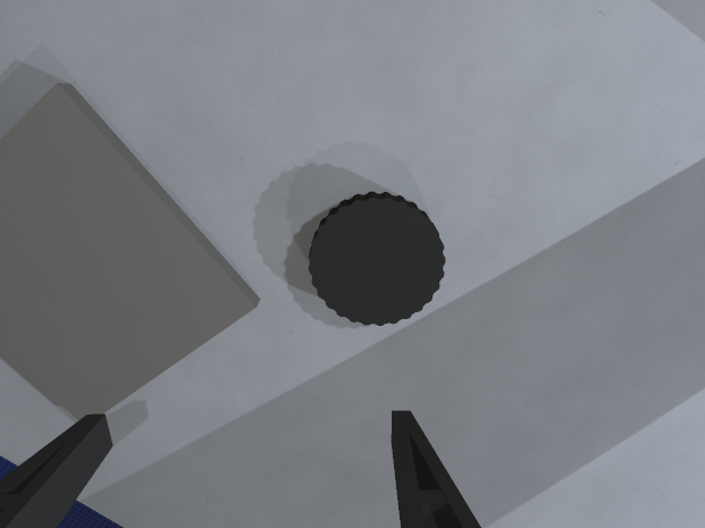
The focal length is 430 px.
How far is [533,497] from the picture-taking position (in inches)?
8.98

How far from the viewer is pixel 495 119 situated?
6.39 inches

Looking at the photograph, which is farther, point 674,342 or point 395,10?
point 674,342

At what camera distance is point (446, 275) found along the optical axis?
18.5cm

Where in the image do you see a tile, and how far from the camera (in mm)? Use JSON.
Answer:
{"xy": [94, 261], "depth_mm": 177}

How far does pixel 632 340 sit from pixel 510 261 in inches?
2.75

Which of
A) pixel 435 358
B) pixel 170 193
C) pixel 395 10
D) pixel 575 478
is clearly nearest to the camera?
pixel 395 10

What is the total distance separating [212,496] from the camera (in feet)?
0.764

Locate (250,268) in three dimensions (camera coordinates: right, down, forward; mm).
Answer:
(-44, 2, 185)

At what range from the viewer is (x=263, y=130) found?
0.165 meters

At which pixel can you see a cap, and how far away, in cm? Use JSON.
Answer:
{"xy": [376, 259], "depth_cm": 17.0}

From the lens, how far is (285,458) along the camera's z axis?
22.2cm

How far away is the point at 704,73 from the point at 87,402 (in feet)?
0.947

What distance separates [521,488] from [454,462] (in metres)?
0.040

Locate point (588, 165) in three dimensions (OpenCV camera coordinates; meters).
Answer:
(0.092, -0.038, 0.167)

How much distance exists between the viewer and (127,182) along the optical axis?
0.165 metres

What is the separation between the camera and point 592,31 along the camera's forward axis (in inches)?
5.96

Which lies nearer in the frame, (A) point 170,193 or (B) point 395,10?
(B) point 395,10
